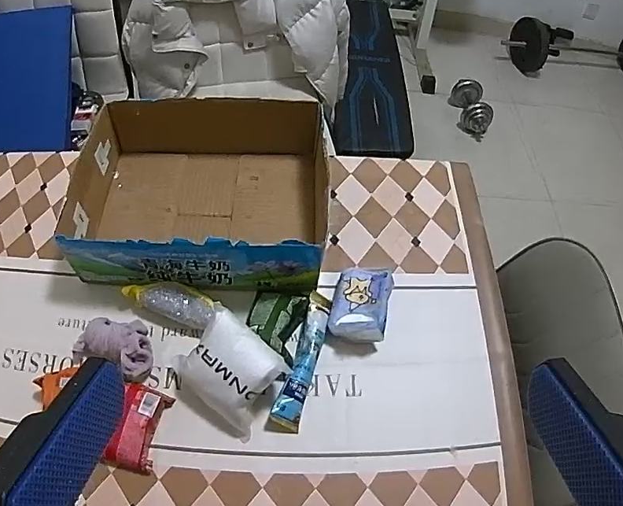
Which has more distance from the camera: point (x=549, y=221) or point (x=73, y=41)?
=> The farther one is point (x=549, y=221).
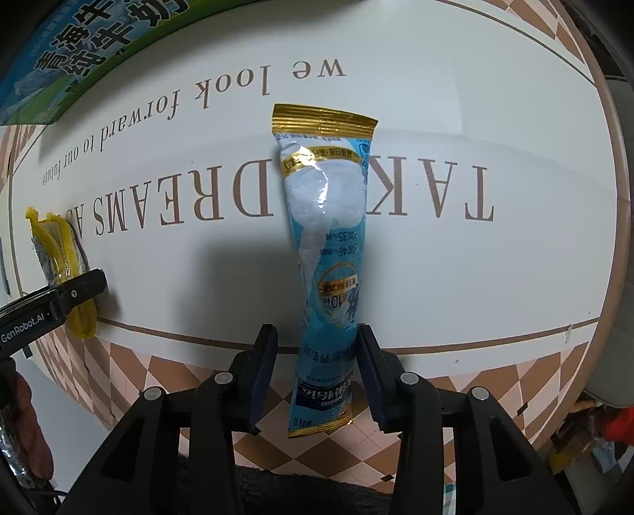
Which has more distance from the camera: point (x=487, y=186) or point (x=207, y=400)?
=> The farther one is point (x=487, y=186).
